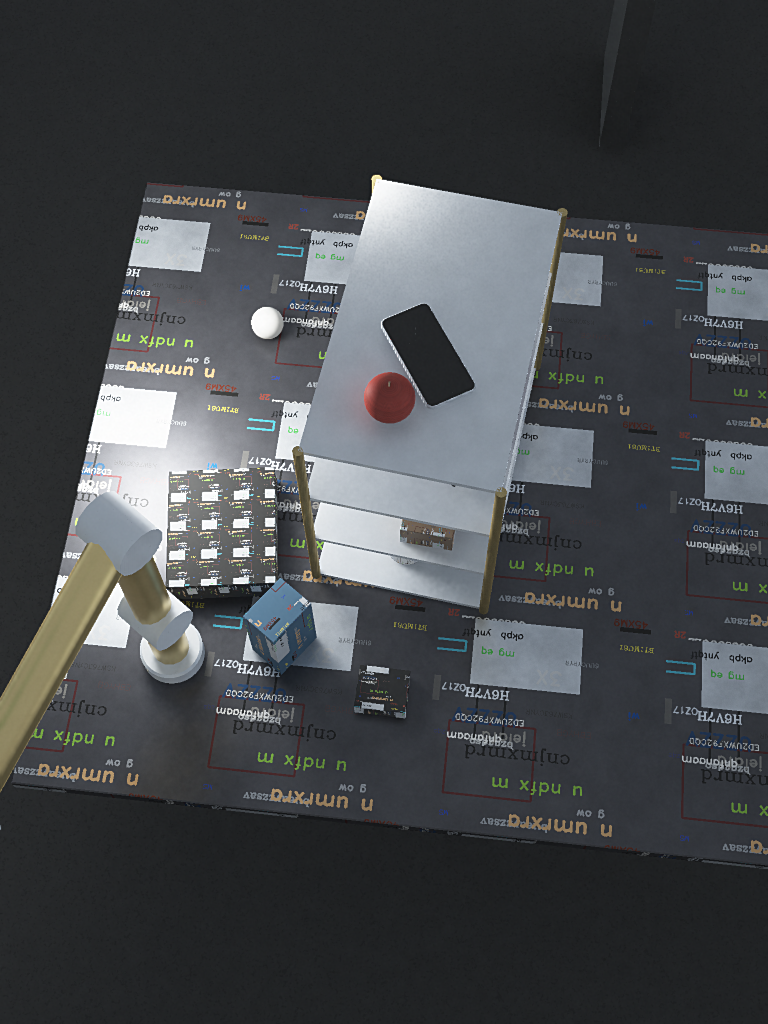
1. Distance between the box at pixel (382, 691) and the phone at pixel (428, 356) please
I need it in metres. Reply in plain English.
The Euclidean distance from the box at pixel (382, 691) to the phone at pixel (428, 356) measures 0.6 m.
2. Where along the depth axis is the point at (557, 412), counting from the camera, in metres? Reply in plain English.
The z-distance from the camera to the point at (557, 412) is 2.4 m.
3. From the ball at pixel (267, 323), how far is the point at (146, 35), in metres? Reply in plain English.
The Euclidean distance from the ball at pixel (267, 323) to the point at (146, 35) measures 1.7 m.
4. need distance the point at (631, 554) to the point at (14, 50)
I need it in metres. Reply in plain English.
The point at (14, 50) lies at a distance from the point at (631, 554) of about 2.4 m.
5. What distance is the box at pixel (382, 691) from the camera at, in metres? Reply in plain English.
Looking through the camera, the box at pixel (382, 691) is about 2.2 m away.
6. Which one is farther, camera-wise: the ball at pixel (267, 323) or the phone at pixel (428, 356)? Reply in plain English.
Of the pair the ball at pixel (267, 323) and the phone at pixel (428, 356), the one farther out is the ball.
7. i need the depth for the point at (631, 554)
I need it in metres. Reply in plain English.
The depth of the point at (631, 554) is 2.3 m.
8. distance from camera to the point at (146, 35), in metres? Reply in plain English.
The image puts the point at (146, 35) at a depth of 3.8 m.
